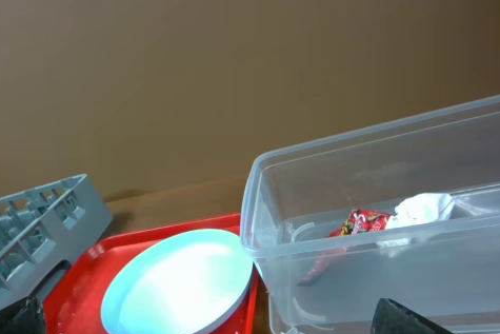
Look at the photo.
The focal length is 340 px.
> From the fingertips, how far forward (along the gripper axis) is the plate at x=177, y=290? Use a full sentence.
For the fingertips to be even with the plate at x=177, y=290, the arm must advance 242 mm.
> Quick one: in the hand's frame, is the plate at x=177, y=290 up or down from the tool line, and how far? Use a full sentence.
The up/down move of the end effector in its own frame that lines it up with the plate at x=177, y=290 is 203 mm down.
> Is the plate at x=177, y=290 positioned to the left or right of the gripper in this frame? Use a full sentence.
For alignment with the plate at x=177, y=290, the direction of travel is left.
